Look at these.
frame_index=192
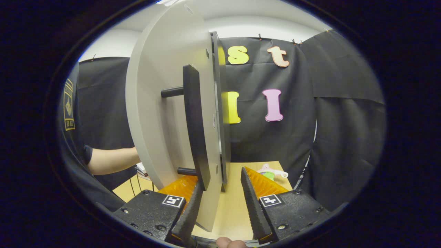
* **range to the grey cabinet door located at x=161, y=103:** 10 cm
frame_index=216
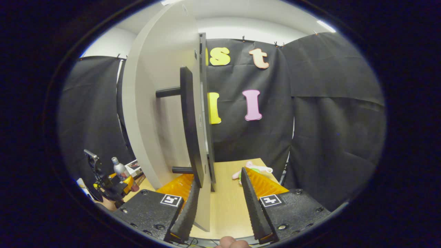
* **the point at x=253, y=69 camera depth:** 73 cm
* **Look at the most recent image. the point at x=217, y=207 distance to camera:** 42 cm
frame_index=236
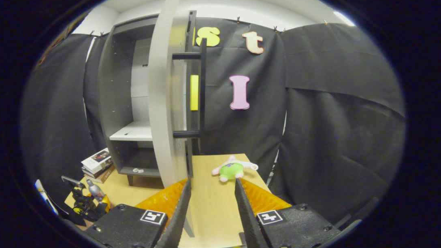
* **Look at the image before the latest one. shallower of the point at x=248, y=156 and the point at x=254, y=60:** the point at x=254, y=60
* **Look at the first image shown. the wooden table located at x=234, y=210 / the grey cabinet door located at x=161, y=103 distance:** 58 cm
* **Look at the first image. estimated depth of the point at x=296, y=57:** 56 cm
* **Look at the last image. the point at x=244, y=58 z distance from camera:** 79 cm
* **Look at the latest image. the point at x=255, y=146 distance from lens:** 100 cm
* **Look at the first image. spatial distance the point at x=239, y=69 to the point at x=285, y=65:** 36 cm
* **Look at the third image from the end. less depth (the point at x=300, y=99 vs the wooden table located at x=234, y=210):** the wooden table located at x=234, y=210
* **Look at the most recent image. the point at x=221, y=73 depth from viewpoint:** 80 cm
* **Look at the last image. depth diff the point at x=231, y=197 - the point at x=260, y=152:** -50 cm
